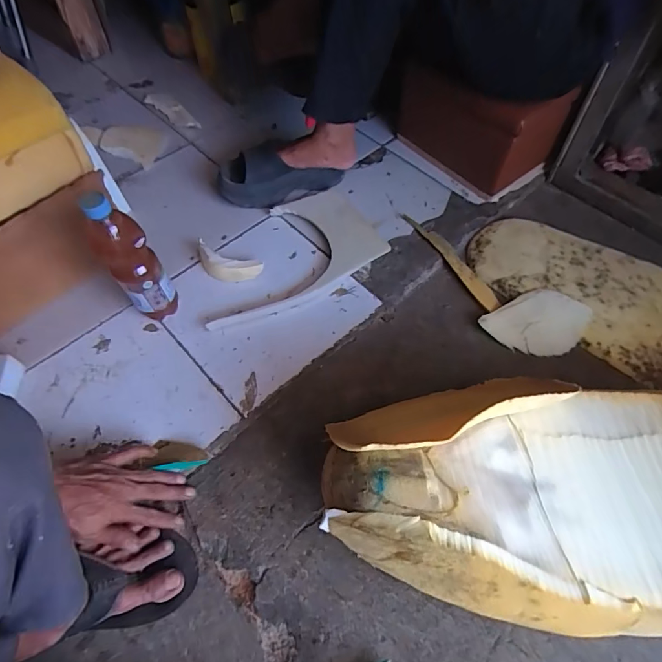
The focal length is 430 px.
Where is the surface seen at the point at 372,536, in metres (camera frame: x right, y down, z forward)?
(0.041, 0.207, 0.433)

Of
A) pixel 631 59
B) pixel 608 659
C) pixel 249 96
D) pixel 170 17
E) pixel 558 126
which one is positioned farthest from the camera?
pixel 170 17

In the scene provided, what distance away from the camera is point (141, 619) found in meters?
0.50

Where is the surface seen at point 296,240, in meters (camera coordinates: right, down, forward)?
(-0.063, -0.165, 0.790)

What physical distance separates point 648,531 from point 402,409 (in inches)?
11.30

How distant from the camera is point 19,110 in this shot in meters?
0.52

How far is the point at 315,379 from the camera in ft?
2.19

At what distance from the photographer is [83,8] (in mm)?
950

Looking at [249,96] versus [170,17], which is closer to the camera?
[249,96]

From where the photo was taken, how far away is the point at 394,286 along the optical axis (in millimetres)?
755

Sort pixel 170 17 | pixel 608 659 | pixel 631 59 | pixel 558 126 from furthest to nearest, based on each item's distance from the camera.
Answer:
1. pixel 170 17
2. pixel 558 126
3. pixel 631 59
4. pixel 608 659

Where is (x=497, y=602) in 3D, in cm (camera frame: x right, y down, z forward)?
(16.9, 27.5, 43.4)

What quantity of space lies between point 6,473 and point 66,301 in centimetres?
54.3

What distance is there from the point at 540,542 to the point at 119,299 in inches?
26.88

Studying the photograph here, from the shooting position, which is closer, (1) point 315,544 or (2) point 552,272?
(1) point 315,544

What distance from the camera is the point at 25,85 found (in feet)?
1.72

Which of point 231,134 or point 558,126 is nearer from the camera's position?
point 558,126

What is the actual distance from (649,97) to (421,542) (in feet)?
2.81

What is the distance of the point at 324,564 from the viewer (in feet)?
1.75

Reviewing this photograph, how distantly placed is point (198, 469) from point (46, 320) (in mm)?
352

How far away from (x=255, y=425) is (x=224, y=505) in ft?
0.38

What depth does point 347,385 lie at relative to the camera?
0.67 meters

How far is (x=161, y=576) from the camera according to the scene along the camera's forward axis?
50.7 centimetres
